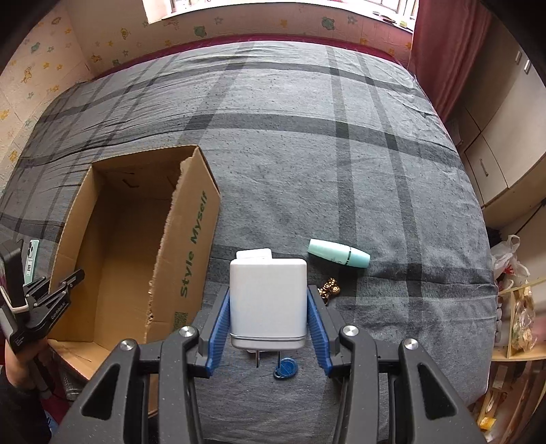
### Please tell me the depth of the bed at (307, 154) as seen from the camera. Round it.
The depth is 35 cm.

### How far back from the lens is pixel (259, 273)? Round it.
Depth: 11 cm.

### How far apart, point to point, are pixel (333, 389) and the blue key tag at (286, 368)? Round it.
My estimate is 7 cm.

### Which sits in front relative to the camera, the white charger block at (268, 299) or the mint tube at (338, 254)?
The white charger block, it seems.

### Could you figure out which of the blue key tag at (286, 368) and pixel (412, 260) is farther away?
Pixel (412, 260) is the more distant one.

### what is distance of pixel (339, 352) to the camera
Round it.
7 cm from the camera.

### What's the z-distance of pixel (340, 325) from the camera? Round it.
Depth: 8 cm.

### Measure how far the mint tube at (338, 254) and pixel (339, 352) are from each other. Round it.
Approximately 21 cm.

